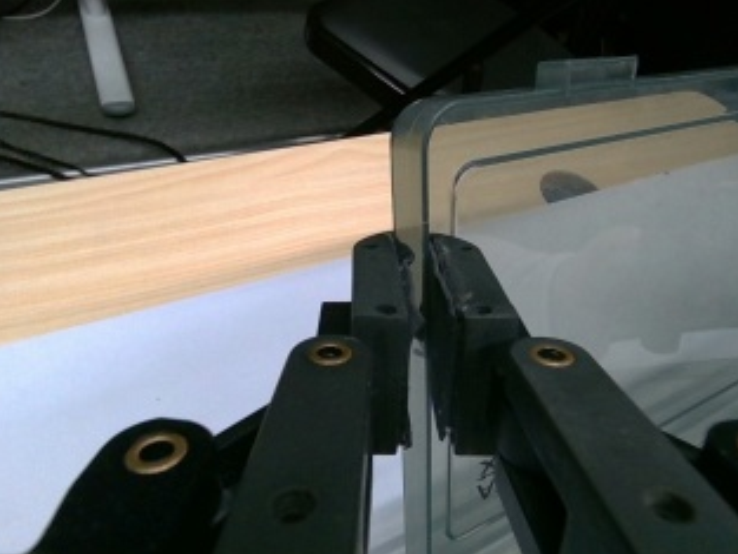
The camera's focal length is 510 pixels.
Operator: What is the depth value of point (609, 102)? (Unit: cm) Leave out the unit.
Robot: 13.8
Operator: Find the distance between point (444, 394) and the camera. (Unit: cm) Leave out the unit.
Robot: 9.1
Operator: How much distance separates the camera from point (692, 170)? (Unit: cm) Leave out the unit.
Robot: 17.0
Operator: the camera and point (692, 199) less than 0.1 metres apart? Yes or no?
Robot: No
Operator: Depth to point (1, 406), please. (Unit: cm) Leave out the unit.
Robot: 17.8
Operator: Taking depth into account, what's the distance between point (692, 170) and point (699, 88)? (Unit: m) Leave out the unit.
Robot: 0.028
